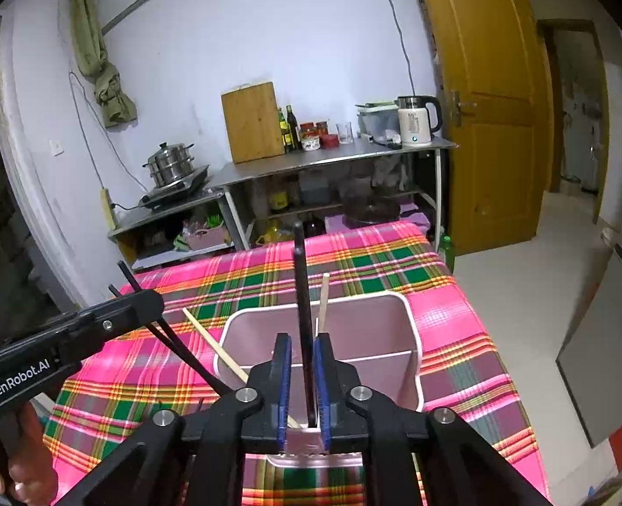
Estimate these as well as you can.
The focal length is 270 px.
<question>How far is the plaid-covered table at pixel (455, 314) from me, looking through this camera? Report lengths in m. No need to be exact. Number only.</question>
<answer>0.33</answer>
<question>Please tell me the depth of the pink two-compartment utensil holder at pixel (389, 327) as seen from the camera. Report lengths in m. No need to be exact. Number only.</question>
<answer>0.22</answer>
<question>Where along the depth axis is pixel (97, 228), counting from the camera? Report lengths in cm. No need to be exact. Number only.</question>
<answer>110</answer>
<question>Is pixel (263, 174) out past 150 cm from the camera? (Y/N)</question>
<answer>N</answer>
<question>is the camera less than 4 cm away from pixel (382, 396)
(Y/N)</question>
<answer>N</answer>
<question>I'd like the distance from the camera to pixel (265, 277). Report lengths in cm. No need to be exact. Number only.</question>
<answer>51</answer>
